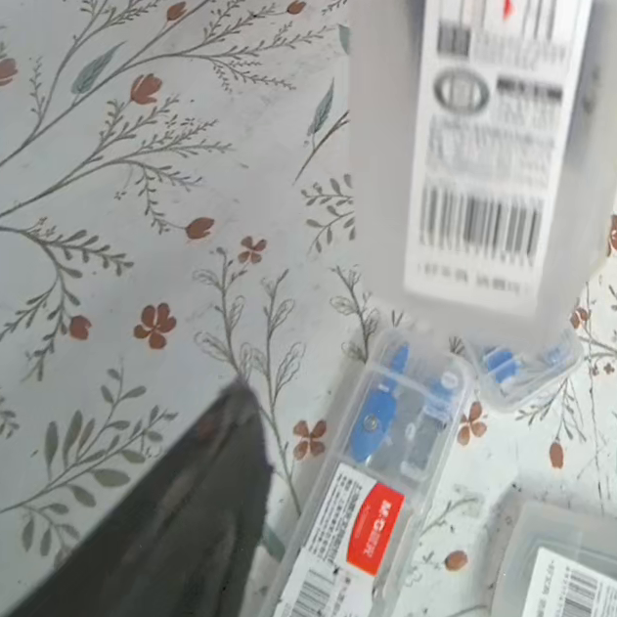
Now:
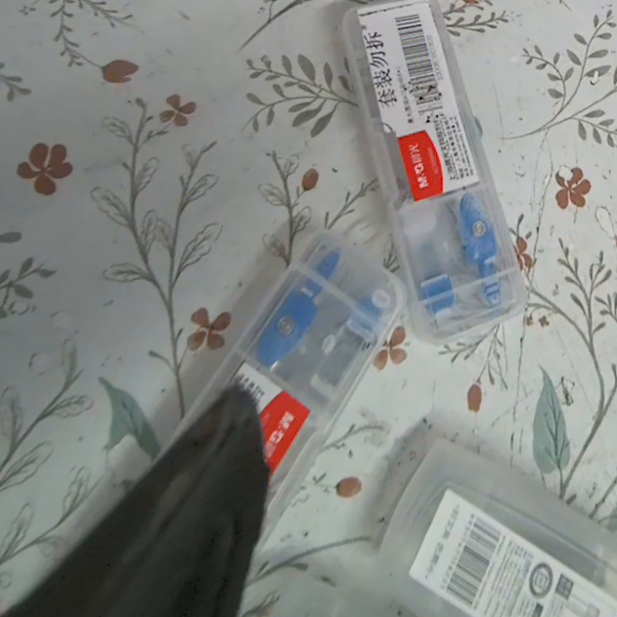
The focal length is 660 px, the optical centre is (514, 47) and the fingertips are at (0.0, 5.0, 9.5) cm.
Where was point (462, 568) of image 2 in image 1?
out of view
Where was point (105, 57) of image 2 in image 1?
[186, 218]
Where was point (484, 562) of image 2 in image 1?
[586, 611]
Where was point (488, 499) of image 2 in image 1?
[580, 550]
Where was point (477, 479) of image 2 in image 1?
[567, 532]
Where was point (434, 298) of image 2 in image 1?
[498, 369]
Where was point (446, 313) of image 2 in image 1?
[511, 380]
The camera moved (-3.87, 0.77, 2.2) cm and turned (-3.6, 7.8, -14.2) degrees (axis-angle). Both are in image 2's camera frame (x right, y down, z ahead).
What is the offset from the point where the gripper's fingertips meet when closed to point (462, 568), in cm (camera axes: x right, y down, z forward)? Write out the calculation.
Match in image 1: out of view, so can't triangulate
Depth by eye ≈ 20.6 cm
Right of the camera ≈ -1.5 cm
Down from the camera ≈ 15.3 cm
Offset = (right, down, depth) − fingertips = (-1.5, 15.3, 20.6) − (0.0, 5.0, 9.5) = (-1.5, 10.3, 11.1) cm
Would the fingertips close on that exact spot? no
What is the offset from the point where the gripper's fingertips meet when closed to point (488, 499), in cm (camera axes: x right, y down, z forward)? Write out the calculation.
Match in image 1: (580, 550)
Lens distortion: small, but non-square pixels can throw off triangulation
Depth by eye ≈ 21.6 cm
Right of the camera ≈ -0.8 cm
Down from the camera ≈ 13.9 cm
Offset = (right, down, depth) − fingertips = (-0.8, 13.9, 21.6) − (0.0, 5.0, 9.5) = (-0.8, 8.9, 12.1) cm
Would the fingertips close on that exact spot? no
